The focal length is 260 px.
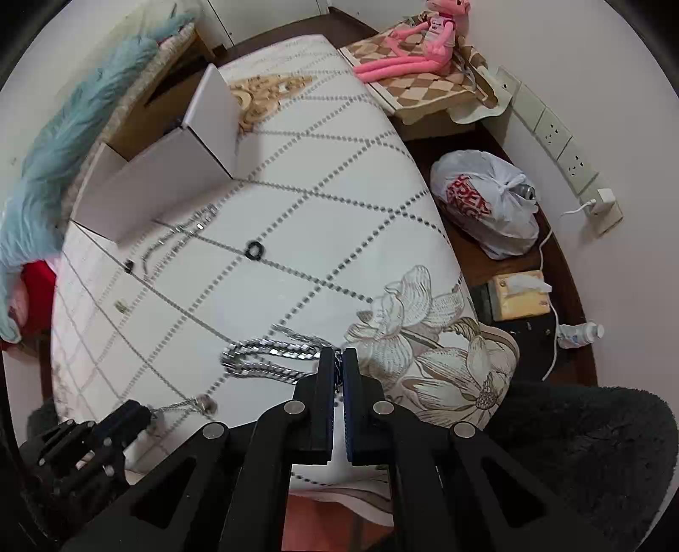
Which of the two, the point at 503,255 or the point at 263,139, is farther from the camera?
the point at 503,255

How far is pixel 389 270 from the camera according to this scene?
14.8cm

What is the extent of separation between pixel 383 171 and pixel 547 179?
534 millimetres

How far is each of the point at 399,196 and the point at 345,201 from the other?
0.036 metres

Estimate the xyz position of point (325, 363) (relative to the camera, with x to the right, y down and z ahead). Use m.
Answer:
(-0.005, 0.031, 0.105)

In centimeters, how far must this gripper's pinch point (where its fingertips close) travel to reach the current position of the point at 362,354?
1.6

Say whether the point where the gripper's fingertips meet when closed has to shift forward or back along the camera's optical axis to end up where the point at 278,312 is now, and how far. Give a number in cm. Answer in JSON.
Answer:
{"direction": "forward", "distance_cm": 2.6}

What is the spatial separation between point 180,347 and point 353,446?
0.157 m

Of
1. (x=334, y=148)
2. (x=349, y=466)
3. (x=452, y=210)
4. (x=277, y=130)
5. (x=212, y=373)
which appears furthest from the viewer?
(x=452, y=210)

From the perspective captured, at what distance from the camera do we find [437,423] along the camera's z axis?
4.73 inches

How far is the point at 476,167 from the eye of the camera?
47.9 cm

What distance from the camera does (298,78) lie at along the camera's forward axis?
22.7cm

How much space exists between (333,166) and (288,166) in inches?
1.44

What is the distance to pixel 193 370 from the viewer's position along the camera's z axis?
15.7cm

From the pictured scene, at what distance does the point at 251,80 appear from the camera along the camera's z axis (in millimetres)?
251

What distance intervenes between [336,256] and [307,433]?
10.9 cm

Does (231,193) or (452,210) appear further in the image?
(452,210)

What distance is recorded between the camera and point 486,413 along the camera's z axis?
11.8cm

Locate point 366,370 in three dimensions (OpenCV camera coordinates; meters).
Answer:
(0.016, 0.044, 0.136)

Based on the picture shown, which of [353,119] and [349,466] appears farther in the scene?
[353,119]

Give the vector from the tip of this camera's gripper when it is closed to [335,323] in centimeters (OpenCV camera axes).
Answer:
(-0.2, -1.7, 1.7)

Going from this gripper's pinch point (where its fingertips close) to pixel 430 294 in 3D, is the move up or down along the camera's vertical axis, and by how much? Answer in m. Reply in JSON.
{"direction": "up", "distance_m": 0.034}

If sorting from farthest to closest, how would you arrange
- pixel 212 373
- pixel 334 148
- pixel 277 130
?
pixel 277 130 > pixel 334 148 > pixel 212 373

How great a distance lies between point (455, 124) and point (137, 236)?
71.1cm

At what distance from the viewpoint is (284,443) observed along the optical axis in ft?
0.198

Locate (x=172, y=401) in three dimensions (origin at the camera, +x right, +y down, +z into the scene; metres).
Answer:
(-0.123, 0.084, 0.154)

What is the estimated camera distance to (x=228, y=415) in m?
0.144
